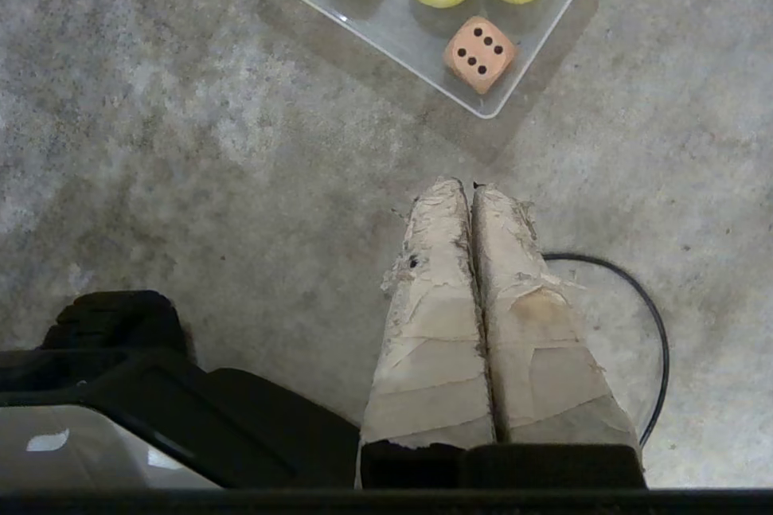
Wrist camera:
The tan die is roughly 2.0 in across.
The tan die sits 16.8 in from the camera.
